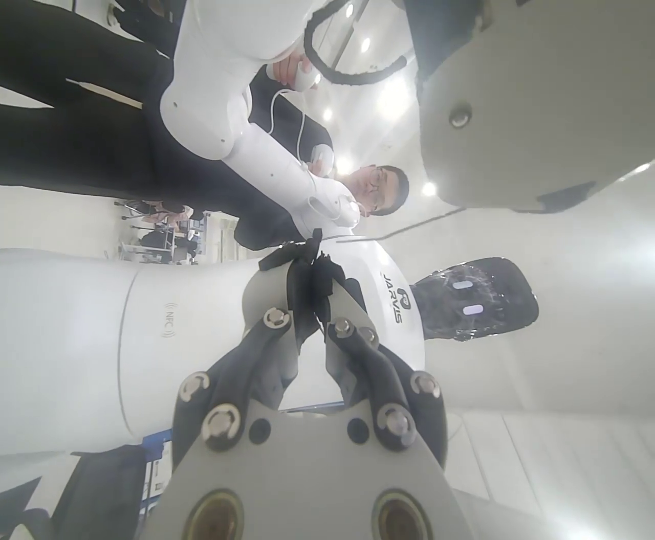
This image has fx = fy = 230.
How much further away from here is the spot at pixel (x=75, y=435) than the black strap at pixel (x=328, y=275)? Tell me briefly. About 0.3 feet.
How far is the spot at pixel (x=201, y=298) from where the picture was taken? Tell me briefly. Somewhere near 0.9 feet.
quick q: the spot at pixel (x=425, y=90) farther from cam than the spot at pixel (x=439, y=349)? no
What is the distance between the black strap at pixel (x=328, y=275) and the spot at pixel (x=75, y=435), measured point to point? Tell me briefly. About 0.9 feet apart.
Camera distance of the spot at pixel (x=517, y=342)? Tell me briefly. Depth: 12.0 feet.
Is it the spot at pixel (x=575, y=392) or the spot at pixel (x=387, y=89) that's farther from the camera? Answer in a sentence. The spot at pixel (x=387, y=89) is further away.
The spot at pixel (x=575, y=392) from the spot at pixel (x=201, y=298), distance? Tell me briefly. roughly 16.8 feet
